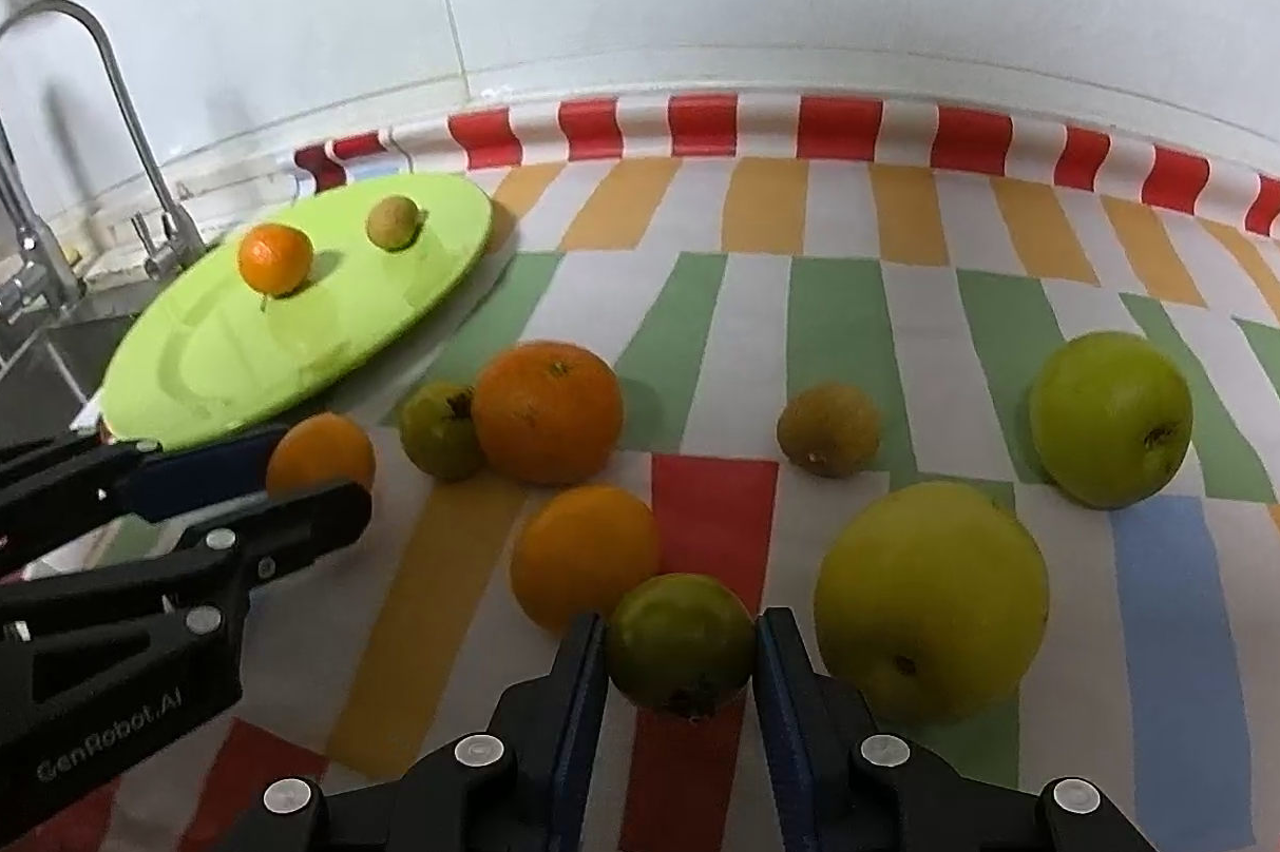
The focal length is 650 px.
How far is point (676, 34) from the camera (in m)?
0.31
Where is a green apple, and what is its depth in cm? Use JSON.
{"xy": [1111, 420], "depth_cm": 13.9}
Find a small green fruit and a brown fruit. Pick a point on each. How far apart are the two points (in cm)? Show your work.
Small green fruit: at (682, 641), depth: about 11.0 cm
Brown fruit: at (826, 427), depth: about 16.8 cm
Difference in the image plane: about 5.5 cm
Depth difference = 16.8 - 11.0 = 5.8 cm
Distance = sqrt(difference in the image plane^2 + depth difference^2) = sqrt(5.5^2 + 5.8^2) = 8.0 cm
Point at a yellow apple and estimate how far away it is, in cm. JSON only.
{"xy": [932, 599], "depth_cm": 10.6}
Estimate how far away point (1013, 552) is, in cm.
10.8
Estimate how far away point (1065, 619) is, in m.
0.14
